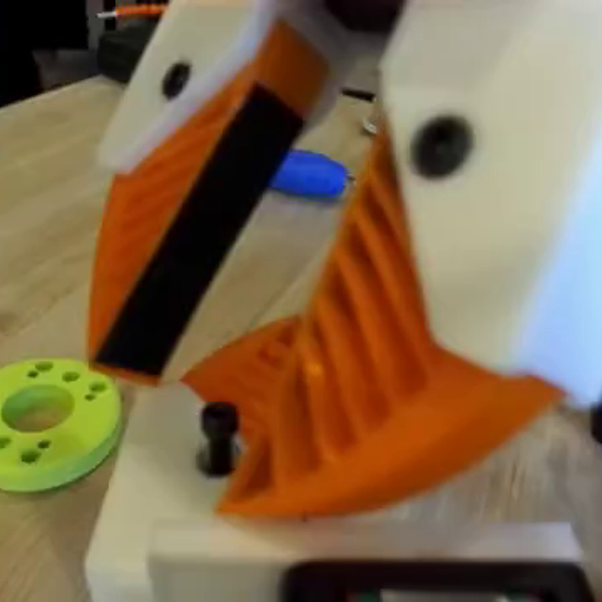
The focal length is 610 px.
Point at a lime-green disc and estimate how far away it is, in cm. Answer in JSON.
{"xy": [37, 423], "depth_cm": 35.1}
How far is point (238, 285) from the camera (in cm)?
49.8
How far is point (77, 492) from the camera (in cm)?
32.2
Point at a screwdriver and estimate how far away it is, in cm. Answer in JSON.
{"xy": [311, 173], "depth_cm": 61.4}
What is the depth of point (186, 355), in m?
0.420
